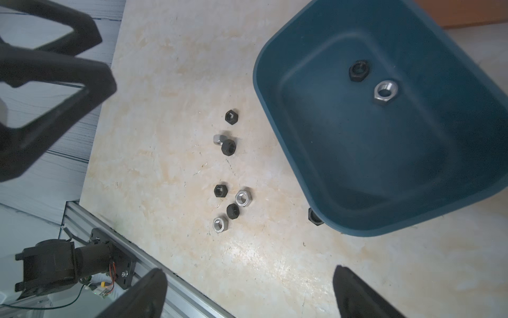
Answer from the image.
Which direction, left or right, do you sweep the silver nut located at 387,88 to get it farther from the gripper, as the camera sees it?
right
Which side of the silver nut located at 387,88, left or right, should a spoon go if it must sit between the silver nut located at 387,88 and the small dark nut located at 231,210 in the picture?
left
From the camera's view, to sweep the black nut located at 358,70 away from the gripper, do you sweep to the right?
yes
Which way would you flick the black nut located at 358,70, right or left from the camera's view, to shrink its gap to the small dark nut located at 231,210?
left
